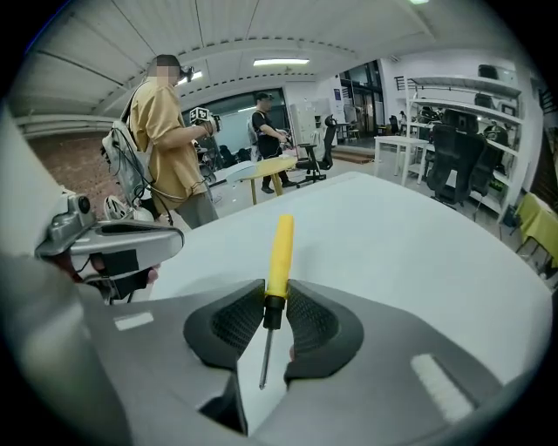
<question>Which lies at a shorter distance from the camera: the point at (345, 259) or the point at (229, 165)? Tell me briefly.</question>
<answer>Should be the point at (345, 259).</answer>
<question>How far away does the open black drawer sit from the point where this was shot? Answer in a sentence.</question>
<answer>I don't see the open black drawer anywhere in the frame.</answer>
